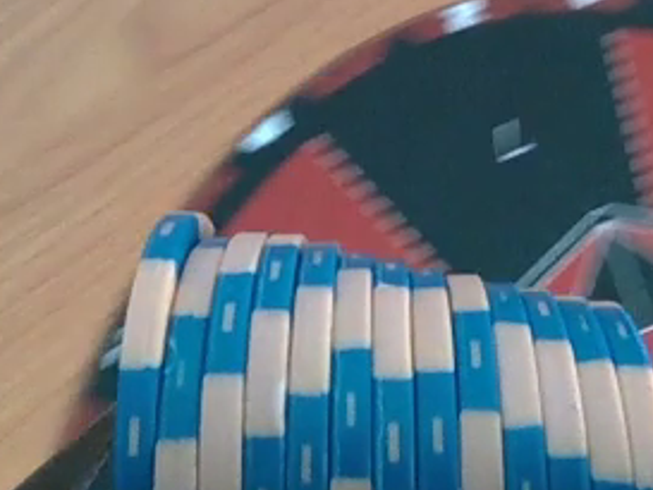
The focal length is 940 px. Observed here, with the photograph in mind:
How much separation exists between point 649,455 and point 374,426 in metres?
0.022

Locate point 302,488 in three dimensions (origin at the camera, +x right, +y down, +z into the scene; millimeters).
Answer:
(-2, 19, 76)

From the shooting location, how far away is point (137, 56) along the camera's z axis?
0.323m

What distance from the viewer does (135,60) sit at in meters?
0.323

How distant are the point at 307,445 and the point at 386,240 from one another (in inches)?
10.08

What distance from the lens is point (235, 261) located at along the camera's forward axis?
0.274 ft

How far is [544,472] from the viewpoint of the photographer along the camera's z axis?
7.3 centimetres

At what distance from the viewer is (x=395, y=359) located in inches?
3.04

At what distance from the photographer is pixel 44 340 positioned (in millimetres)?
299

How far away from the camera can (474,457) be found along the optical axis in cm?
7.7

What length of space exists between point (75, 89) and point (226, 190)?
6.1 centimetres

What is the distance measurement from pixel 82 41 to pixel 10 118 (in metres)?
0.036

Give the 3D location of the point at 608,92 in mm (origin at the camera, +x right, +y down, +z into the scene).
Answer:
(115, -62, 370)

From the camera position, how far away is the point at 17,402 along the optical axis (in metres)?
0.294

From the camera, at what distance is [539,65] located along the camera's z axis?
364 mm

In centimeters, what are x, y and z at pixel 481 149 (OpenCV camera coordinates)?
(5.9, -3.6, 35.0)
